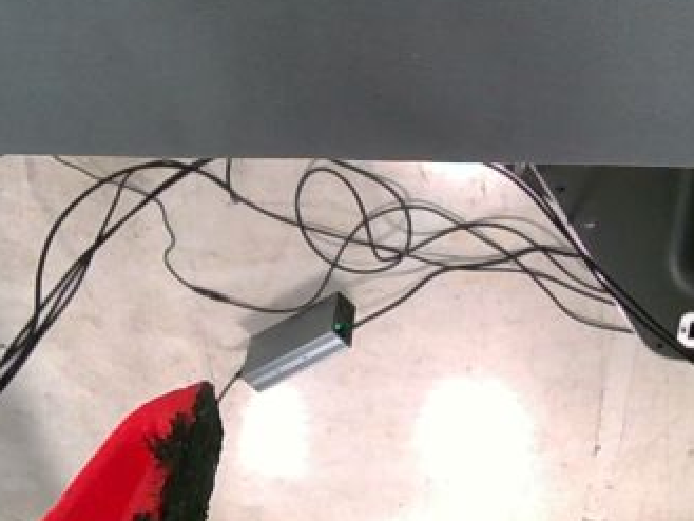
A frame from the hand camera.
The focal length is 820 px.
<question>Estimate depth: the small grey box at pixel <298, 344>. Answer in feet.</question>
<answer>around 4 ft</answer>
